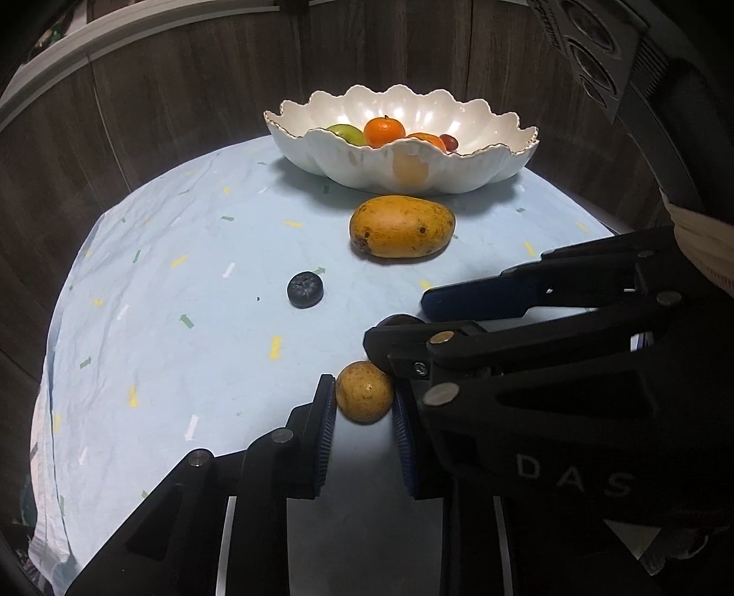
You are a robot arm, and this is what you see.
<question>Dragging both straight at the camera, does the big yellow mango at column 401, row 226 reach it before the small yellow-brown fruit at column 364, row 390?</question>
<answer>no</answer>
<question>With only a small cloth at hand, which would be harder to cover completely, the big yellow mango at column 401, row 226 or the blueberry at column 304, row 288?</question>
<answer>the big yellow mango</answer>
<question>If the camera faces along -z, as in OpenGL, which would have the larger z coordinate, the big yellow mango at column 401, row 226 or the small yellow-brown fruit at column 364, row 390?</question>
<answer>the small yellow-brown fruit</answer>
